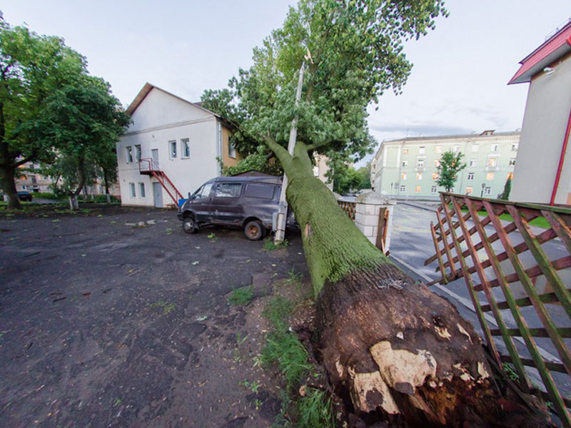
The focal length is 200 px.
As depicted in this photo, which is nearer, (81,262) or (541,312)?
(541,312)

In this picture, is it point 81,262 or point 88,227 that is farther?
point 88,227

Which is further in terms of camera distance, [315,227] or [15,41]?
[15,41]

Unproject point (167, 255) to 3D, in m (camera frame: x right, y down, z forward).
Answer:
(-2.98, 1.04, 4.94)

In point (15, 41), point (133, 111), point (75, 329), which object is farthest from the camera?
point (133, 111)

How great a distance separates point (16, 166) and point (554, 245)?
92.6 feet

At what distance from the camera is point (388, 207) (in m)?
3.92

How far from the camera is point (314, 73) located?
796 centimetres

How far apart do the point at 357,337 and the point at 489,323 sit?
2.50 meters

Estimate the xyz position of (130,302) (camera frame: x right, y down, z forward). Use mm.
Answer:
(-2318, 1327, 2920)

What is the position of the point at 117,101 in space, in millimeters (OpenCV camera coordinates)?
(-11462, -7666, 13336)

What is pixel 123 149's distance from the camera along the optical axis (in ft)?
51.0

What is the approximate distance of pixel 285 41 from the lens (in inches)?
383

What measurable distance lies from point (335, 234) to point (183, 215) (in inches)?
244

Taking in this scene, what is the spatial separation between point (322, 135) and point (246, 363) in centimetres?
649

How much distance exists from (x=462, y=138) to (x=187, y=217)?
4566cm

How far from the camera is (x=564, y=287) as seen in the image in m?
1.32

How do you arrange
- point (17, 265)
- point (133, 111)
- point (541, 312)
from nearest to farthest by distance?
point (541, 312) → point (17, 265) → point (133, 111)

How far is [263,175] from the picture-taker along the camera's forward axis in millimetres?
10078

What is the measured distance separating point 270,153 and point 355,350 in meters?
9.17

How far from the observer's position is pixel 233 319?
2.59 m

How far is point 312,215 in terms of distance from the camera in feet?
10.9

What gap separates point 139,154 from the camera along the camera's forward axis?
15094 mm
